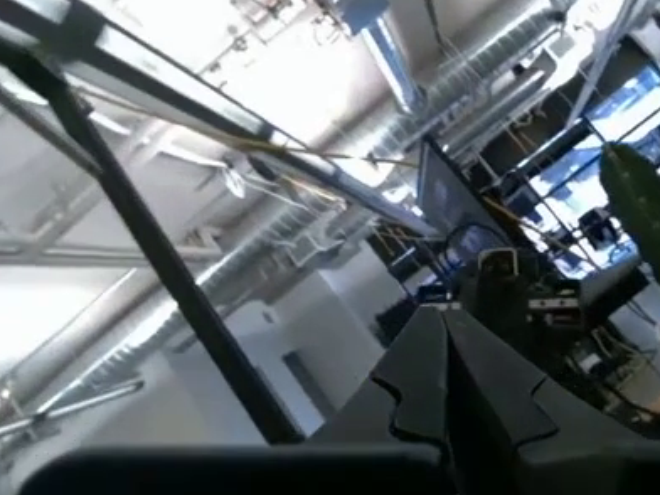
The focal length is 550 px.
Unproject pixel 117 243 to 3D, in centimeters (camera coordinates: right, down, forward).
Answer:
(-155.6, -3.4, 424.7)

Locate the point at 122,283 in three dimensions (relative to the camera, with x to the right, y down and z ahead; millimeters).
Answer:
(-1789, 313, 5005)

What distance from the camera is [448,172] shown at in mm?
1318

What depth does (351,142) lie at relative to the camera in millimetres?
4761

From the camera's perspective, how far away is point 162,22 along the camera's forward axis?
9.316 ft

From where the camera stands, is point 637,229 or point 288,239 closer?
point 637,229

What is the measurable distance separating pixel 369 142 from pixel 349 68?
807 millimetres

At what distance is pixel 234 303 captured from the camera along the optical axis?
556.4 cm

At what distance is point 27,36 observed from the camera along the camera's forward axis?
1242mm

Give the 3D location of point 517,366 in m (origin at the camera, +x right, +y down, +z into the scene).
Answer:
(0.027, 0.017, 0.075)

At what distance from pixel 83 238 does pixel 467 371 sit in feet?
13.903

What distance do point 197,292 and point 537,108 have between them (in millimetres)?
5592

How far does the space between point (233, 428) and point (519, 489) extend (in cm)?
584.4

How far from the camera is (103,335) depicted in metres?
5.153

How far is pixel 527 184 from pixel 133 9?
159.50 inches

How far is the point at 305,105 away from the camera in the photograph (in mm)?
4143

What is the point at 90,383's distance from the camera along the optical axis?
5413 millimetres

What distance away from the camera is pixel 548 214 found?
534.3cm

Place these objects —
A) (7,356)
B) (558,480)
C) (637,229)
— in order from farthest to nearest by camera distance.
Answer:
1. (7,356)
2. (637,229)
3. (558,480)

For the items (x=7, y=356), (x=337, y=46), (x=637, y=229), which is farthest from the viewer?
(x=7, y=356)

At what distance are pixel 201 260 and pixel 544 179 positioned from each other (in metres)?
3.522

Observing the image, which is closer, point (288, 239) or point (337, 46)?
point (337, 46)

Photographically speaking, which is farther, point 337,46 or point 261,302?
point 261,302
